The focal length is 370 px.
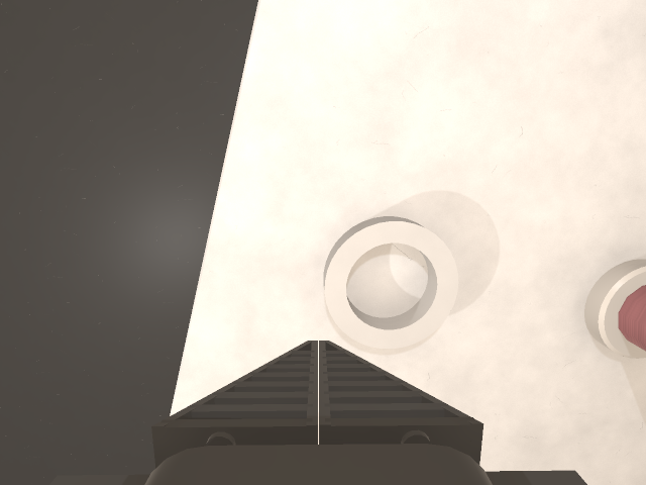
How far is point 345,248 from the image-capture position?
297 millimetres

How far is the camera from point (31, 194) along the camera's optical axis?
38.31 inches

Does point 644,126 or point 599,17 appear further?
point 644,126

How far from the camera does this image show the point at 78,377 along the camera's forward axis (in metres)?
1.100

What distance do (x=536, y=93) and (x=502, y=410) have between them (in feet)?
0.966

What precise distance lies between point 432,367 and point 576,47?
29.4 centimetres

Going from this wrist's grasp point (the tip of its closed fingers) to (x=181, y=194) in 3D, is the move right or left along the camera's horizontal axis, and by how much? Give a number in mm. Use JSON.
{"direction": "left", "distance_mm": 377}

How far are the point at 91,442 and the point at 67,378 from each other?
0.227m

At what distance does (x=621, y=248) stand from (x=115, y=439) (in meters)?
1.370

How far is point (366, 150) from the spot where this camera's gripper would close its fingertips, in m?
0.209

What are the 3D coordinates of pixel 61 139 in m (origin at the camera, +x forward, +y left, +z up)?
(0.945, 0.668, 0.261)

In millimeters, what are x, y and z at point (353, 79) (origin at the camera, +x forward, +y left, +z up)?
(290, -24, 128)

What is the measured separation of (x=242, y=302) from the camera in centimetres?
32.9

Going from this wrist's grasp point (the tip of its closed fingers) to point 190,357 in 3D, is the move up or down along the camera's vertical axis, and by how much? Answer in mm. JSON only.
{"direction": "down", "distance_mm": 68}

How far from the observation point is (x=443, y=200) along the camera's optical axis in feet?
1.036

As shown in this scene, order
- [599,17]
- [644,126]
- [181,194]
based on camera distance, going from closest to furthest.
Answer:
[599,17] < [644,126] < [181,194]

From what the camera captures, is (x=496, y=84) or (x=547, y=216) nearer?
(x=496, y=84)

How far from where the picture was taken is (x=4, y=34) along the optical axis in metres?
0.885

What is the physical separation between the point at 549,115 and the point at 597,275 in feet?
0.499

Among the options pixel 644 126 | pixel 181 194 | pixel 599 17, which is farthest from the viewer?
pixel 181 194

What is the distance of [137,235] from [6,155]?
0.372m

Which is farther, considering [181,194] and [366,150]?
[181,194]

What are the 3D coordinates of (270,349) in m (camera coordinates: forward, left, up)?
(0.341, 0.049, -0.098)

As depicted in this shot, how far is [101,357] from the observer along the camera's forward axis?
1.088 metres

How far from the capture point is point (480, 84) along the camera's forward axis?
0.968ft

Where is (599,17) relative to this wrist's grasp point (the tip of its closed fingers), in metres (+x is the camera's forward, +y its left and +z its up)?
(0.156, -0.216, 0.211)

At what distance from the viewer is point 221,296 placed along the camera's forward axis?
1.073ft
